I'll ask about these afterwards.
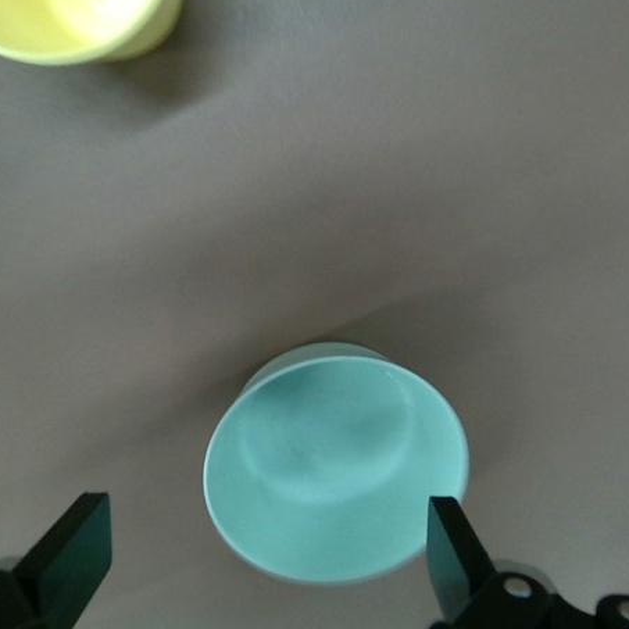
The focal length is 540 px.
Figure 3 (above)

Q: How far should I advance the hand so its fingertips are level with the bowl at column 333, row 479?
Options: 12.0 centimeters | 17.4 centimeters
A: 12.0 centimeters
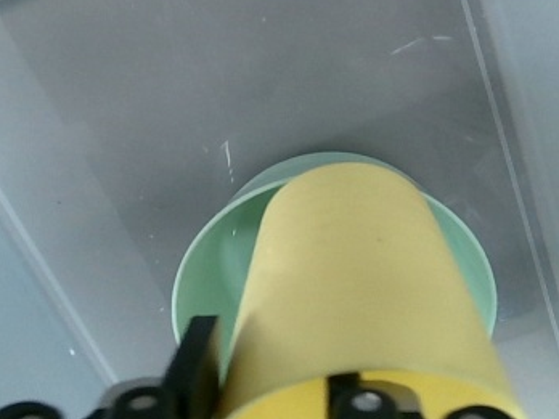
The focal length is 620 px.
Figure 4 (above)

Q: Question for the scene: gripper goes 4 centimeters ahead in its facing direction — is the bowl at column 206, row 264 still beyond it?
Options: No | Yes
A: Yes
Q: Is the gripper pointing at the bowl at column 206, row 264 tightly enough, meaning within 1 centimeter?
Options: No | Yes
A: No
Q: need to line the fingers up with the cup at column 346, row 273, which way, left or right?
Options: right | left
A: right
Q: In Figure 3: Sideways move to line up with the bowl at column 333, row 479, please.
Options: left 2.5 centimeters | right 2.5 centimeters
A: right 2.5 centimeters
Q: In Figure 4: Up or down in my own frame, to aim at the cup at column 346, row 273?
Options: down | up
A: up
